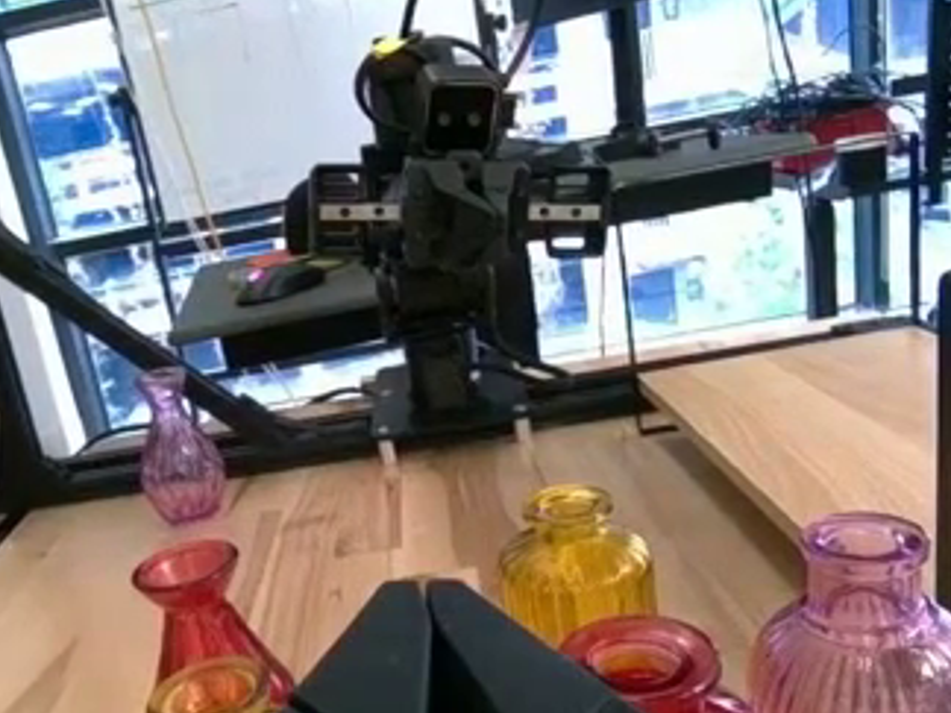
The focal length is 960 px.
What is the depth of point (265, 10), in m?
2.625
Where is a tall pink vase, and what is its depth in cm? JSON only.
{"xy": [867, 673], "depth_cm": 23.9}
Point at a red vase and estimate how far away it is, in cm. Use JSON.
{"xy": [653, 658], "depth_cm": 21.1}
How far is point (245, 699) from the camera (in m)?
0.259
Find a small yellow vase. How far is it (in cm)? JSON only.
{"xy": [573, 561], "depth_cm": 36.1}
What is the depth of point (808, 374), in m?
0.626
